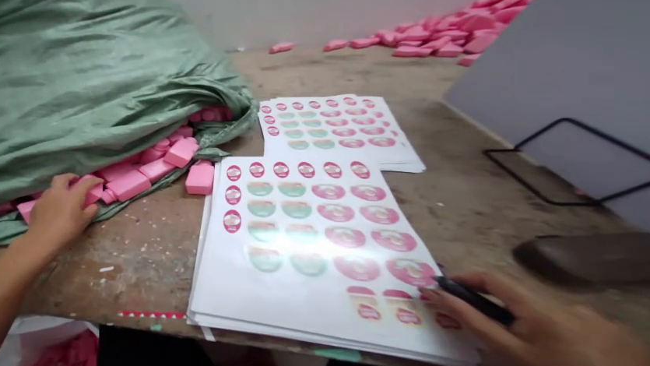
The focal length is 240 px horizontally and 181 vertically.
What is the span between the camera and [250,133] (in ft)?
1.797

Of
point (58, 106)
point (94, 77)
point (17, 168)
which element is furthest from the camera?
point (94, 77)

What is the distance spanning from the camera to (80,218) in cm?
20.7

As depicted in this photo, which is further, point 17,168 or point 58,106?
point 58,106

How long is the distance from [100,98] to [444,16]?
3.930ft

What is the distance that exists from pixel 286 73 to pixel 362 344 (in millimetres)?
884

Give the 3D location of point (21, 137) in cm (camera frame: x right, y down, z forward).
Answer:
(-46.3, -10.4, 22.6)

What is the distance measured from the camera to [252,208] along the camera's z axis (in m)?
0.364

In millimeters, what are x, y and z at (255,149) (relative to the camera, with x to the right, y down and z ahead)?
(-121, -91, 509)

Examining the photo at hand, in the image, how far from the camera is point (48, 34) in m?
0.268

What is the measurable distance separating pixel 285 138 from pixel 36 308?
1.845ft

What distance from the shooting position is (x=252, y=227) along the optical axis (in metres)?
0.339

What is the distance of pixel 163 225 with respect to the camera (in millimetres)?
322

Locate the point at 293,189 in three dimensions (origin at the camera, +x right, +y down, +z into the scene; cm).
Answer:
(-4.1, 1.4, 41.3)

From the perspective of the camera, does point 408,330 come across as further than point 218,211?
No

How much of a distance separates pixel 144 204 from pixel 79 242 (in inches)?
5.07

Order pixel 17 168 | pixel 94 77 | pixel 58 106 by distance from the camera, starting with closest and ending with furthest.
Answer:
pixel 17 168 < pixel 58 106 < pixel 94 77

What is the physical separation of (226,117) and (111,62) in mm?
280

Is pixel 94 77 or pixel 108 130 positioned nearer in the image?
pixel 108 130

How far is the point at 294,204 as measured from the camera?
15.32 inches

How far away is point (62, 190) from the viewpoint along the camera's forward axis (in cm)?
20.2

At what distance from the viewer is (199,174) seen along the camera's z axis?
38.5 cm

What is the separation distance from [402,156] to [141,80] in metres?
0.522
